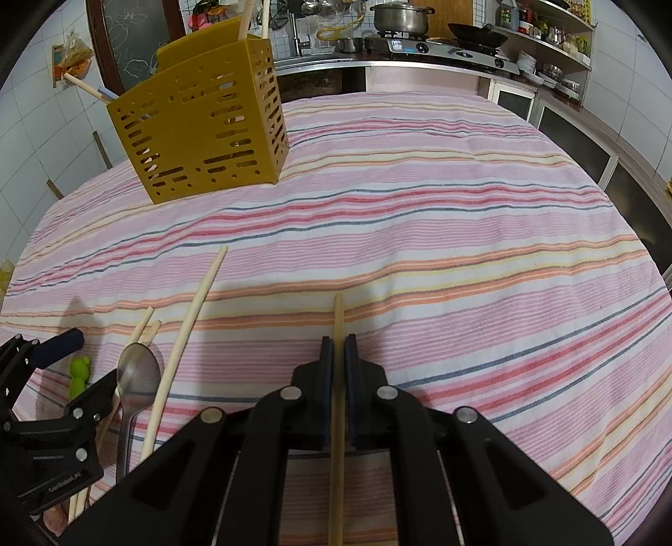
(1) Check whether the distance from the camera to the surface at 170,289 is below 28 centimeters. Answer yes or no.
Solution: Yes
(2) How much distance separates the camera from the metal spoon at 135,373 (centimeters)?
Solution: About 10.5 centimeters
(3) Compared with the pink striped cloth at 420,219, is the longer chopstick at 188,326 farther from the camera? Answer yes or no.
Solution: No
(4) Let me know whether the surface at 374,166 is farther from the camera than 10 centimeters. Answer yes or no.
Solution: Yes
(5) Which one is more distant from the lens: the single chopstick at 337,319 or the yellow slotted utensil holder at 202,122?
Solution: The yellow slotted utensil holder
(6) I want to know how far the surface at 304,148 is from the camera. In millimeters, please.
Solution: About 240 millimeters
